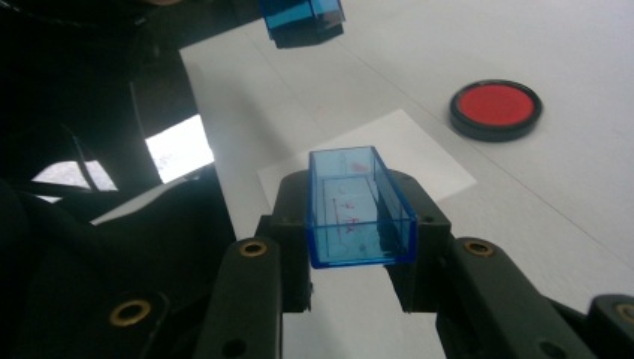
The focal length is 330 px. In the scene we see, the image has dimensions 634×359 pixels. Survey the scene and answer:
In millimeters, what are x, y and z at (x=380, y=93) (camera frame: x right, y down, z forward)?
(65, -87, 331)

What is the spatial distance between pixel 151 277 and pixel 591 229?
11.72 inches

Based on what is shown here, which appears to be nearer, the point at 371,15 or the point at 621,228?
the point at 621,228

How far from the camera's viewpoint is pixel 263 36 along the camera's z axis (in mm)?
485

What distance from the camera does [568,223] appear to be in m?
0.201

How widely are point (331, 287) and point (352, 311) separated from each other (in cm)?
2.0

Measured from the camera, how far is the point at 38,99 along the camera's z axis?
34.8cm

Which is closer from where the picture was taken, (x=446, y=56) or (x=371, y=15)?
(x=446, y=56)

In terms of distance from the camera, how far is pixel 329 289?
0.682 feet

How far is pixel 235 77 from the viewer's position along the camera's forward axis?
0.420 meters

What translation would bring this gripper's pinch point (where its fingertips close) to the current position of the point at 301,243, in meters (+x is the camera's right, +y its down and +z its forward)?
(-0.012, 0.009, -0.035)

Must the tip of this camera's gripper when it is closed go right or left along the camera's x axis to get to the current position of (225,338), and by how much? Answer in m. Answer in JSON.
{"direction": "left", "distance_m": 0.022}

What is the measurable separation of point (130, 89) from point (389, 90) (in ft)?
1.069

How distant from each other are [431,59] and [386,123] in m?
0.113

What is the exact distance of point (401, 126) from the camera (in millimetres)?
293

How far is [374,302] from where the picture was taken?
196mm

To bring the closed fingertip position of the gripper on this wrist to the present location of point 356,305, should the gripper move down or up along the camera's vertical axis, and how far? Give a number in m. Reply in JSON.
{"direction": "down", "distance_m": 0.071}

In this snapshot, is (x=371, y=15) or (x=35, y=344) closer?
(x=35, y=344)

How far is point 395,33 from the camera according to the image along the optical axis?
40.7cm

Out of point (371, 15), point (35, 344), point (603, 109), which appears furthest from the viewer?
point (371, 15)

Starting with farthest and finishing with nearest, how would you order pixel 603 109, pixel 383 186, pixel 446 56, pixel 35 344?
pixel 446 56, pixel 603 109, pixel 35 344, pixel 383 186

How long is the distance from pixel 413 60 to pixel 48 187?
1.324 meters

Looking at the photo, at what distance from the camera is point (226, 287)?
0.195 feet

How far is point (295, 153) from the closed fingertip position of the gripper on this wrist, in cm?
19.2

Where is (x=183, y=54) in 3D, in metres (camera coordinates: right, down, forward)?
(-0.207, -0.193, 0.502)

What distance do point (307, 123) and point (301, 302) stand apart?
0.851 feet

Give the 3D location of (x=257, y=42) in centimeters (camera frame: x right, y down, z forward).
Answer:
(-8.6, -20.0, 47.5)
